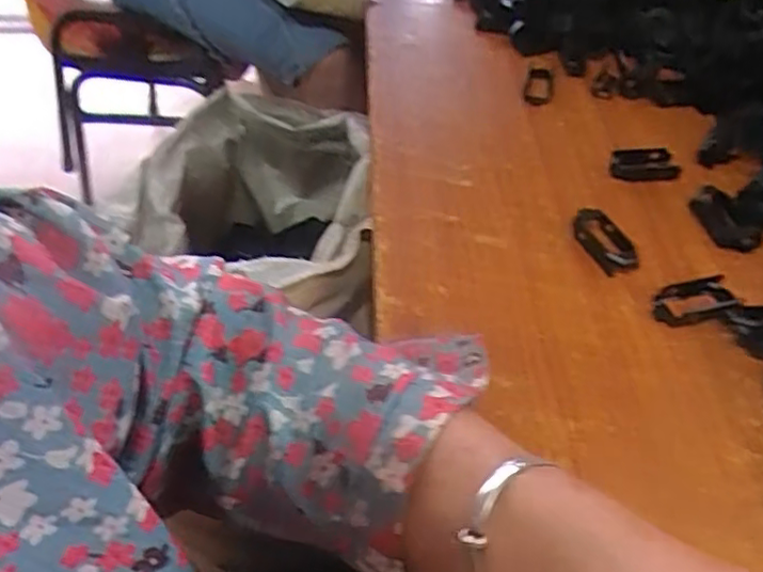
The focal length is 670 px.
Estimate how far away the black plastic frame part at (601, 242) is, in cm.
41.1
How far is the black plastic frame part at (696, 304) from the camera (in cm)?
38.3
